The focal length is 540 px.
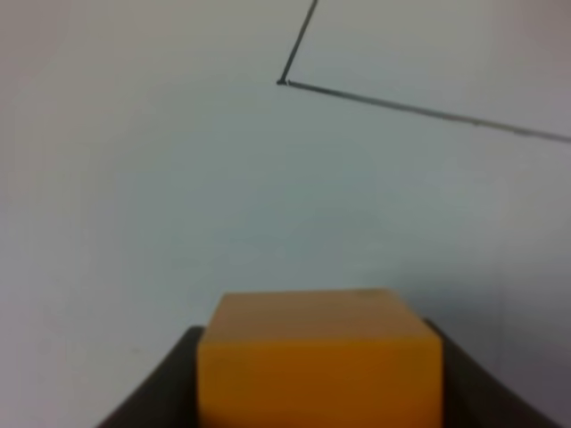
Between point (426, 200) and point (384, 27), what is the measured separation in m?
0.090

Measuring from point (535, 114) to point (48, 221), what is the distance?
0.238 meters

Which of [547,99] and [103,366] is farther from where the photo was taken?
[547,99]

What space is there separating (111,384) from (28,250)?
0.680 ft

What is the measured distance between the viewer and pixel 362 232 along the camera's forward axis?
0.236 m

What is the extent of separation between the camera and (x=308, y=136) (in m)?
0.257

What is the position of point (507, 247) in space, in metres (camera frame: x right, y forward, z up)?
(0.087, 0.217, -0.013)

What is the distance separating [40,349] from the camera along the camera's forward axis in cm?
26.3

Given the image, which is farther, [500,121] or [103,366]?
[500,121]

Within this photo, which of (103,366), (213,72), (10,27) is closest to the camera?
(103,366)

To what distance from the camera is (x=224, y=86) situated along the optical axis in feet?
0.919

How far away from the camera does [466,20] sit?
0.821 ft

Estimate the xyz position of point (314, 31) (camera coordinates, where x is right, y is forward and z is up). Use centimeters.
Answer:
(1.4, 27.4, 9.2)

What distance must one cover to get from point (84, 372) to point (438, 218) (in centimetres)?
16.7

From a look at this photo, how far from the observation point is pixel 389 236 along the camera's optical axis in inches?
9.14

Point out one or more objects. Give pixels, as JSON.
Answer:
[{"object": "orange block", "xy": [318, 356]}]

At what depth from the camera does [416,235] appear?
0.229 meters

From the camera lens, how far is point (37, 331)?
26.6cm
